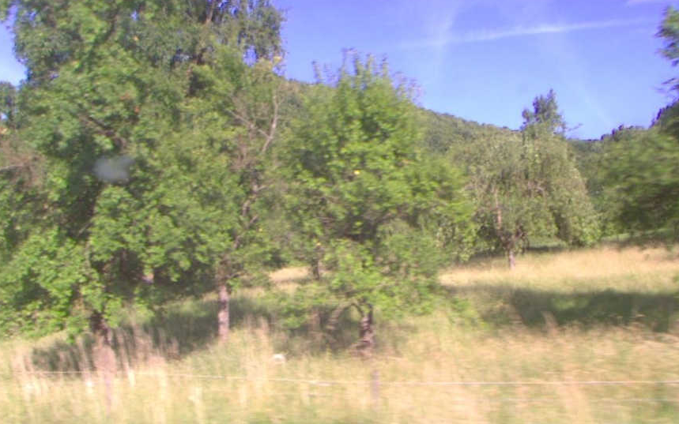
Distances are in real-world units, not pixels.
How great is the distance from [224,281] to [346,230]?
5.21 metres

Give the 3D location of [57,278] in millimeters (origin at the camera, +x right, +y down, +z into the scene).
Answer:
(-5262, 1173, 14197)

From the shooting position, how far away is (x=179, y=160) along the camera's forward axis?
1571 centimetres

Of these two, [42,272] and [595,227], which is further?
[595,227]

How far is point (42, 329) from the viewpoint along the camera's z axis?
13.9m

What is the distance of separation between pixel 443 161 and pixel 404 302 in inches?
110

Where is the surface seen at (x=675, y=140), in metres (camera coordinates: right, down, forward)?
(4.85, -0.97, 11.76)

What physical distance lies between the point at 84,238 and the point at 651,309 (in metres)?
13.4

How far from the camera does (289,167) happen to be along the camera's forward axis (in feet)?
54.5

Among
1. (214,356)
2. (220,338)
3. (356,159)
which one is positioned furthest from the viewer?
(220,338)

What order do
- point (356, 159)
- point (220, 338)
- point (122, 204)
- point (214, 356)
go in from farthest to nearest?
1. point (220, 338)
2. point (214, 356)
3. point (356, 159)
4. point (122, 204)

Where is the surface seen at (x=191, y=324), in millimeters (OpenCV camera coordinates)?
(-4371, 3183, 22539)

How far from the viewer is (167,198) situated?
1407 centimetres

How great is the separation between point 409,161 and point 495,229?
21.7 metres

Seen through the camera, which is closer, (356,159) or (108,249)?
(108,249)

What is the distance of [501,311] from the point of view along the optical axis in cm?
2086

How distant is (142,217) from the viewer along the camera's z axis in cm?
1351

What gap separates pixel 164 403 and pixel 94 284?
294 inches

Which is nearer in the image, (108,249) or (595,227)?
(108,249)

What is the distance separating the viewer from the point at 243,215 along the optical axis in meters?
20.4

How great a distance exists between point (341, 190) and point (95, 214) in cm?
521

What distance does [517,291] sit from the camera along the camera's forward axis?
77.3 feet

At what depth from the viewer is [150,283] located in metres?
16.6
